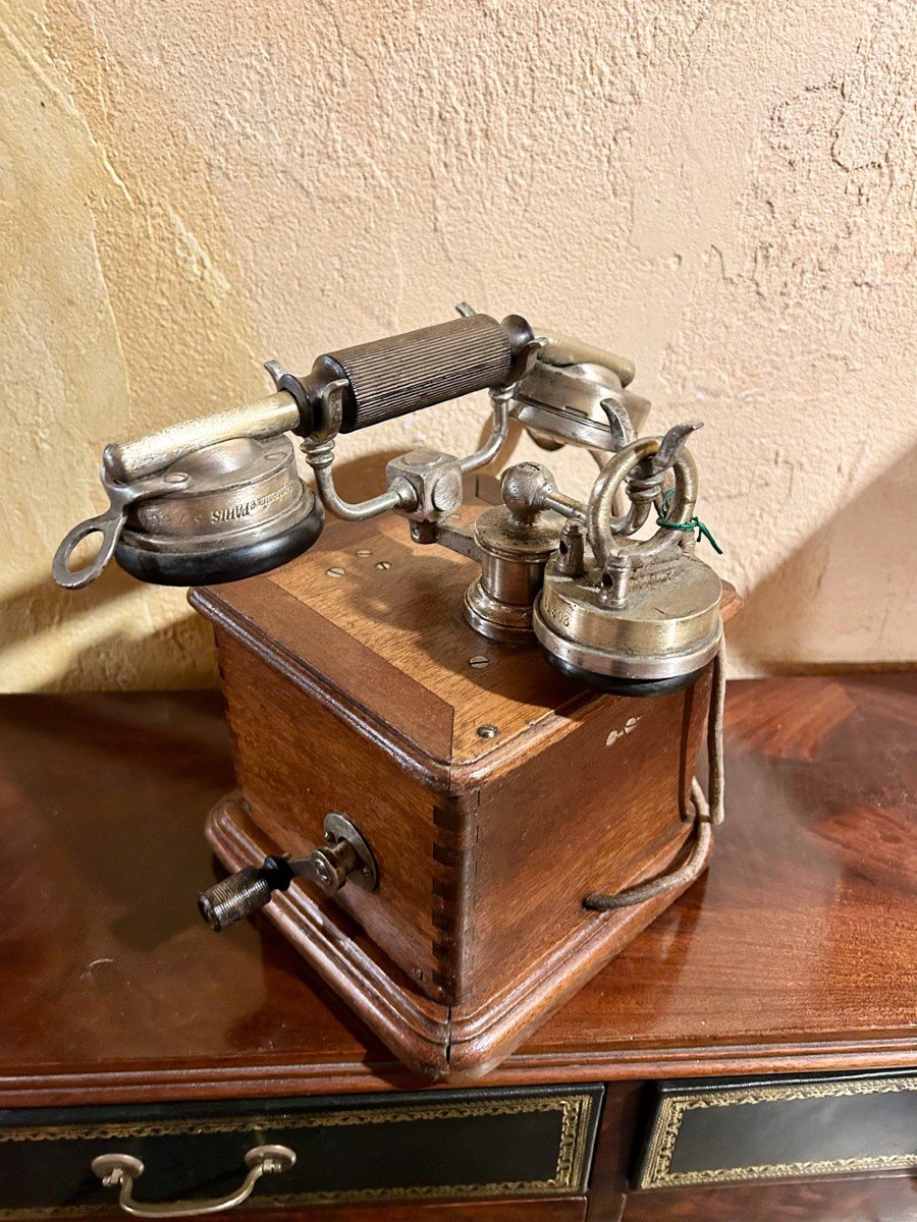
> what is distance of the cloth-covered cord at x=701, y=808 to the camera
about 23.7 inches
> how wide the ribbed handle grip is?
about 1.2 inches
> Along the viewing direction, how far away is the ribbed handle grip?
about 18.4 inches
